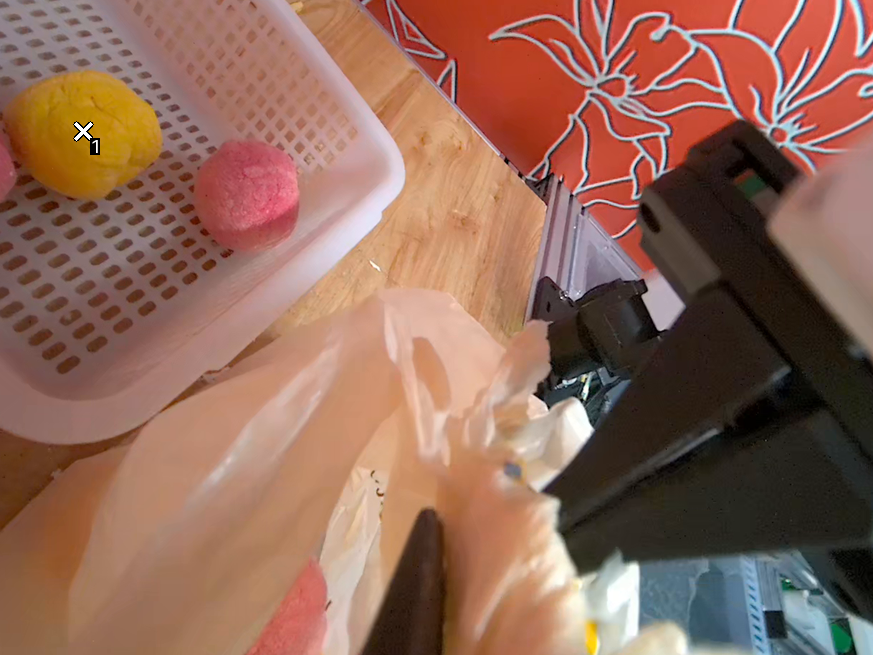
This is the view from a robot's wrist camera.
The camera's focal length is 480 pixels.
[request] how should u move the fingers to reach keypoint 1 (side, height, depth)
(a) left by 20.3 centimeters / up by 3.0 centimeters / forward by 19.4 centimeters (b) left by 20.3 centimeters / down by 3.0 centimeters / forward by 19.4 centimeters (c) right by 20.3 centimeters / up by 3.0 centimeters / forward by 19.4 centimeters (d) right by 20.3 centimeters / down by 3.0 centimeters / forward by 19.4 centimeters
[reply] a
